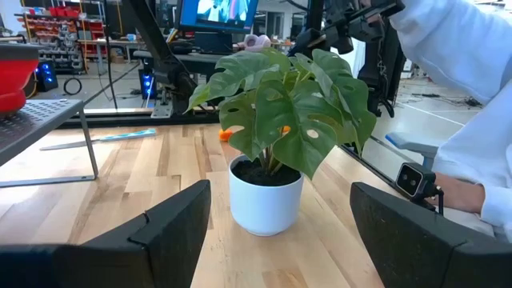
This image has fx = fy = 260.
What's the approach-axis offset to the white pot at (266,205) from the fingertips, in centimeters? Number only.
17.1

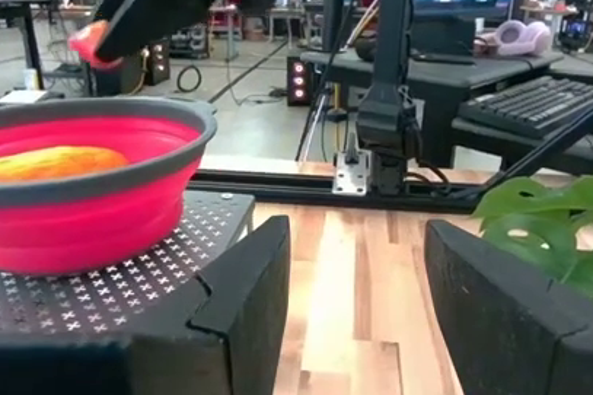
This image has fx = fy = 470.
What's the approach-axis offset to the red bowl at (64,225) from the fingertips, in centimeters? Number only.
14.1

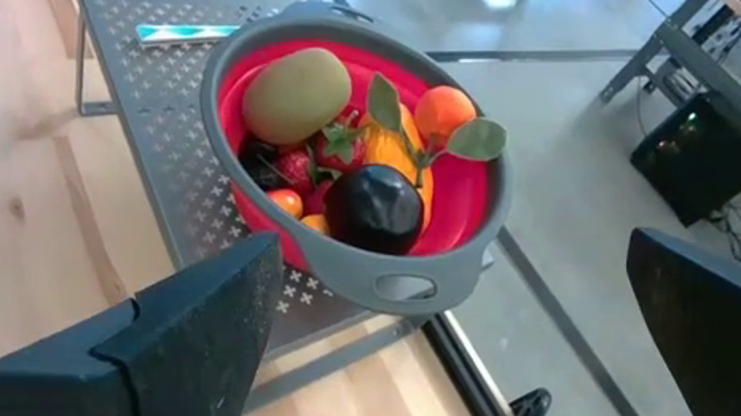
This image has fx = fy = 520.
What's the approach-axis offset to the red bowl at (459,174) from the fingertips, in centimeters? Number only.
24.0

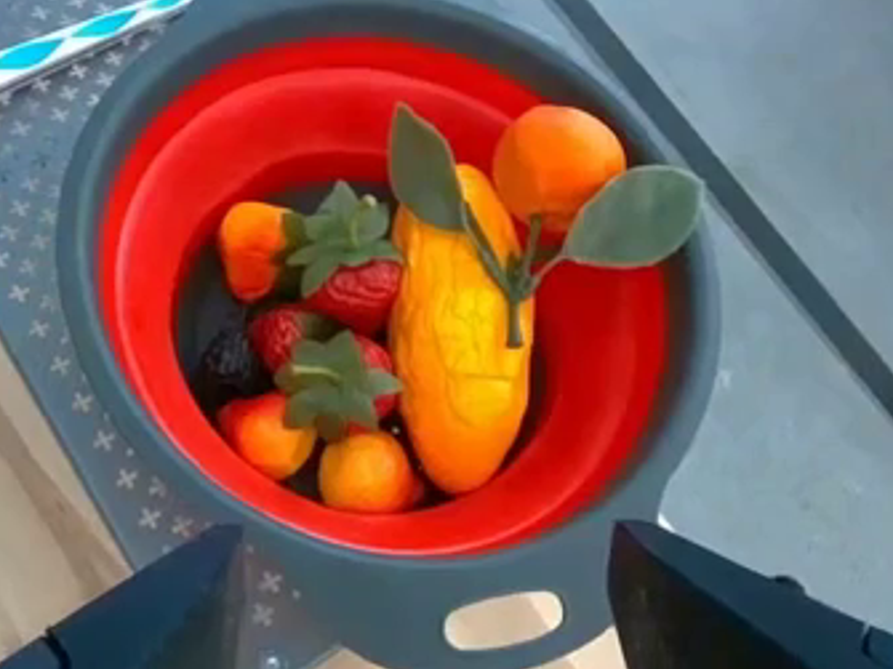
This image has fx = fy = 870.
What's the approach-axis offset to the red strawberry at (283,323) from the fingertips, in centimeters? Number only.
18.9

